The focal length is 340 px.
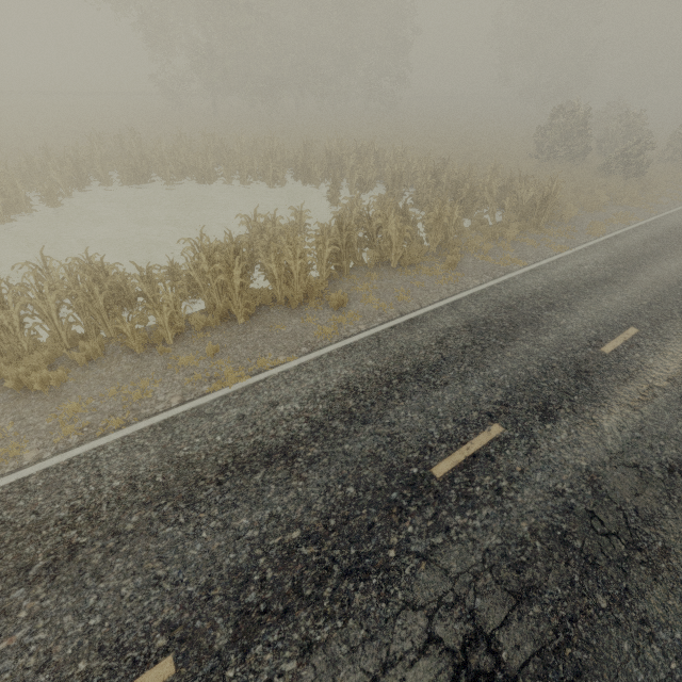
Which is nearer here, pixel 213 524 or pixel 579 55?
pixel 213 524

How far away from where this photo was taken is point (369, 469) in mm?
5629

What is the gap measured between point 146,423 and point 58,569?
234cm

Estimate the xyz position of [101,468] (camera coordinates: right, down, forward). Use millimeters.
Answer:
(-3864, 2057, 5508)

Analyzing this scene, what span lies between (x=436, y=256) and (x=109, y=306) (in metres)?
10.4

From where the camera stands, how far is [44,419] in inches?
251

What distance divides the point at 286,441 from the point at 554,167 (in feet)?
90.4

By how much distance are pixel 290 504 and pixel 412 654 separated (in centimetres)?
231

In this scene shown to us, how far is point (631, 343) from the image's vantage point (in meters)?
8.56

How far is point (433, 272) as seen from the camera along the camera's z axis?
37.4ft

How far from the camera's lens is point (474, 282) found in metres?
11.0

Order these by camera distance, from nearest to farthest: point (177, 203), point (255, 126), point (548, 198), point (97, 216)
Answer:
point (548, 198) < point (97, 216) < point (177, 203) < point (255, 126)

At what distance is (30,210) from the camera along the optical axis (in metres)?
14.1

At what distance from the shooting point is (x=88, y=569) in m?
4.39

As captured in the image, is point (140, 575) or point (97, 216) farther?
point (97, 216)

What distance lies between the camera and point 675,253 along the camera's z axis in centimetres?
1306

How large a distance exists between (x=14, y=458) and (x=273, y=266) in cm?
624

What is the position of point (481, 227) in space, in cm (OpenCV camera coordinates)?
(599, -485, 1459)

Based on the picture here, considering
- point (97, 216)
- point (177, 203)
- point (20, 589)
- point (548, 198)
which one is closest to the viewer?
point (20, 589)

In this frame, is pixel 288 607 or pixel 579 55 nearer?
pixel 288 607
